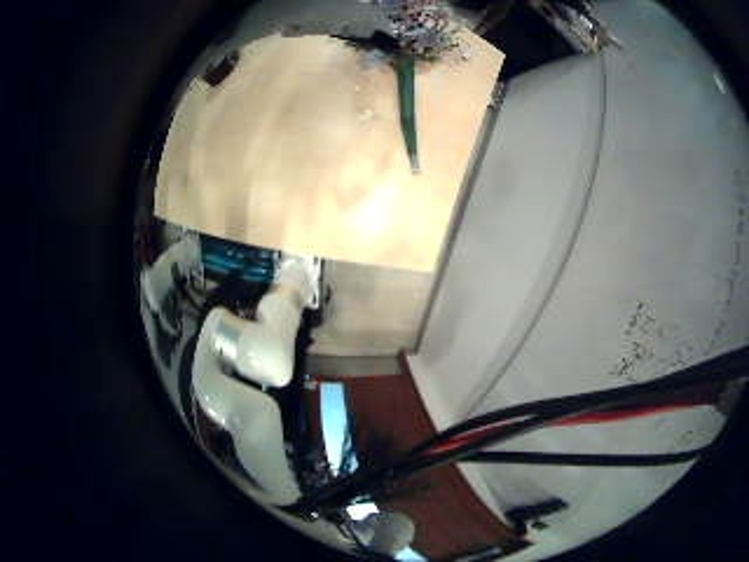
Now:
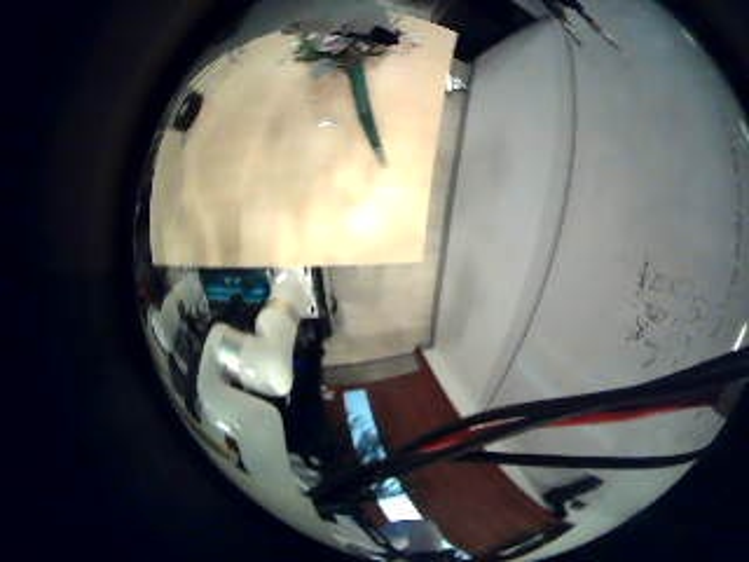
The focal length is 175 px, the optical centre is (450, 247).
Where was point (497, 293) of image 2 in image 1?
[493, 312]
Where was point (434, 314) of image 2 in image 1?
[424, 322]
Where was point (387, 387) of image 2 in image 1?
[366, 385]
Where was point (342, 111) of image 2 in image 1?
[384, 108]
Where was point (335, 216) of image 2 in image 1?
[358, 212]
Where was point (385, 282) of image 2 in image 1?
[381, 281]
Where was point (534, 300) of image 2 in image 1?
[530, 324]
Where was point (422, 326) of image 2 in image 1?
[410, 331]
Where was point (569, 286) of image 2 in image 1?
[566, 316]
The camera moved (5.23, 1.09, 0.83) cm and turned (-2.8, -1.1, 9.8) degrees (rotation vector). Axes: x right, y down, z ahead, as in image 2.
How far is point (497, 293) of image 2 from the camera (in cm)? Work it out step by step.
Same point in image 1: (493, 312)
Lens distortion: small
Corrected for the turn = (493, 312) rotated by (2.8, 1.1, -9.8) degrees = (505, 294)
Shift in x = 505 − 497 = 8 px, too small to triangulate
Depth by eye ≈ 89.1 cm
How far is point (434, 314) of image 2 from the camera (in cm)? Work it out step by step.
Same point in image 1: (424, 322)
Lens distortion: small
Corrected for the turn = (424, 322) rotated by (2.8, 1.1, -9.8) degrees = (440, 315)
Shift in x = 440 − 434 = 6 px, too small to triangulate
Depth by eye ≈ 156.7 cm
